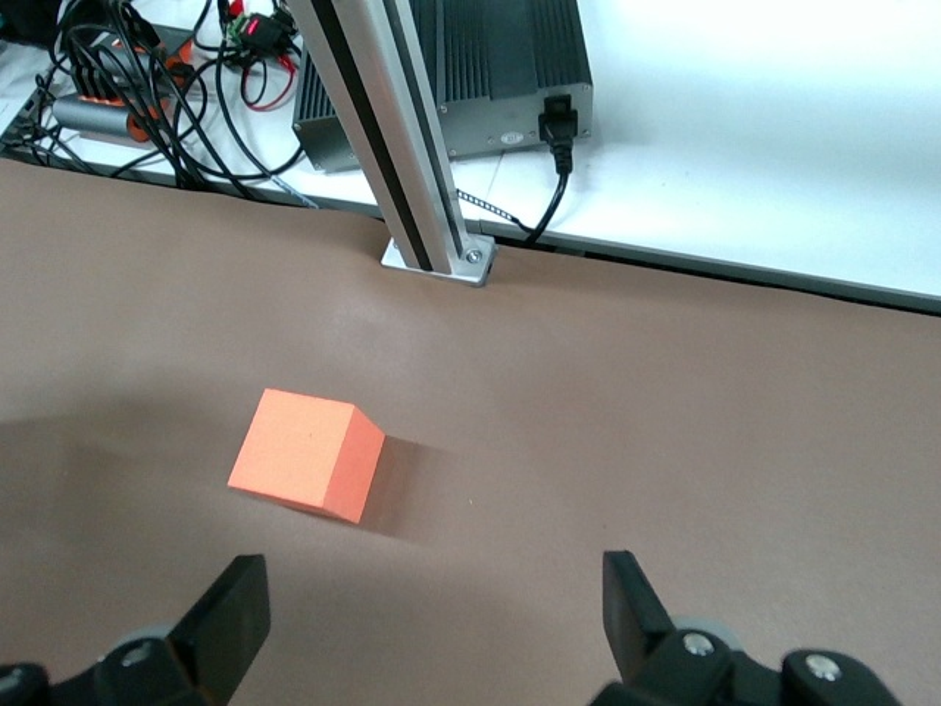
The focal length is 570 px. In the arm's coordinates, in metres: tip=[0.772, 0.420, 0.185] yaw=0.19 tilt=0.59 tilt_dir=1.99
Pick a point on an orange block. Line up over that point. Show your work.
Orange block: pixel (309, 455)
Spot straight below the gripper: (503, 597)
Error right in the picture ≈ -0.100 m
Error up in the picture ≈ 0.073 m
Picture right, in the arm's axes = (cos(yaw), sin(yaw)) = (cos(0.19), sin(0.19)) = (0.982, 0.189)
Picture up, in the arm's axes = (-sin(yaw), cos(yaw)) = (-0.189, 0.982)
Move = error right · picture right + error up · picture up = -0.100 · (0.982, 0.189) + 0.073 · (-0.189, 0.982) = (-0.112, 0.053) m
Goal = tip + move = (0.772, 0.420) + (-0.112, 0.053) = (0.660, 0.473) m
Distance to move = √((-0.112)² + 0.053²) = 0.124 m
Lined up before moving (within 0.02 m)? 0.124 ≥ 0.02, so no
